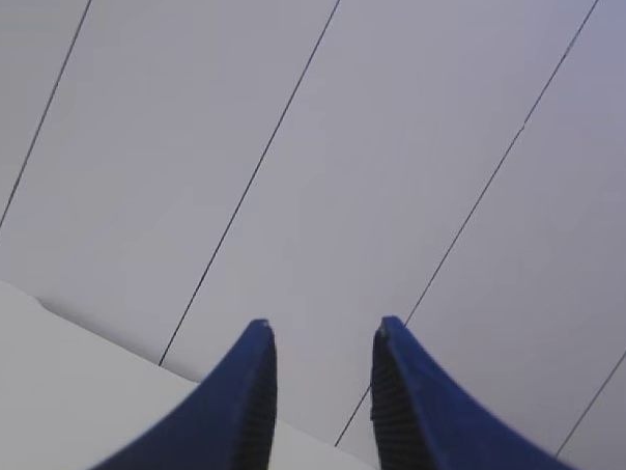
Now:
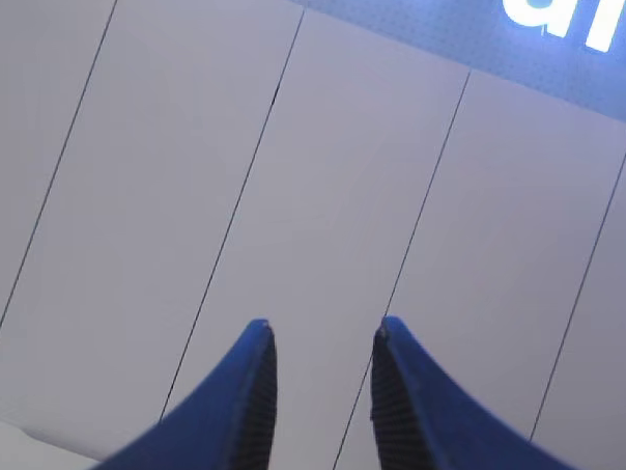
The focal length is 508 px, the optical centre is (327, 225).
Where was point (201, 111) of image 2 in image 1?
out of view
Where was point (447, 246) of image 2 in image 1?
[548, 170]
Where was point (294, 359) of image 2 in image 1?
[341, 274]
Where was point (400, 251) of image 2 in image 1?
[489, 168]
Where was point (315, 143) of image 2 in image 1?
[408, 14]
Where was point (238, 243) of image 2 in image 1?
[294, 130]
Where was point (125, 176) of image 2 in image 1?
[168, 27]
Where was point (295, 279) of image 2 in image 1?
[356, 184]
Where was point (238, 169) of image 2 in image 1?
[306, 36]
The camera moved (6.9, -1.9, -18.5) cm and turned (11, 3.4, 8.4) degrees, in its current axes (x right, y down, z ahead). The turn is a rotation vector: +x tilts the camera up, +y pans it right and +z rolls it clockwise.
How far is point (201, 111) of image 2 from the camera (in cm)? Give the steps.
Same point in image 1: out of view, so can't triangulate
Estimated depth ≈ 111.6 cm
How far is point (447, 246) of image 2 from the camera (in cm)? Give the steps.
Same point in image 1: (548, 170)
Lens distortion: small
Without the rotation = (548, 170) rotated by (-11, -3.4, -8.4) degrees = (508, 239)
Disparity in x = 508 - 447 = 61 px
Pixels from centre = 508 - 327 = 181 px
Depth = (focal length × move right - pixels from centre × move ahead) / disparity = (508 × 6.9 - 181 × (-18.5)) / 61 = (3505.2 - (-3348.5)) / 61 = 6853.7 / 61 = 112.4 cm
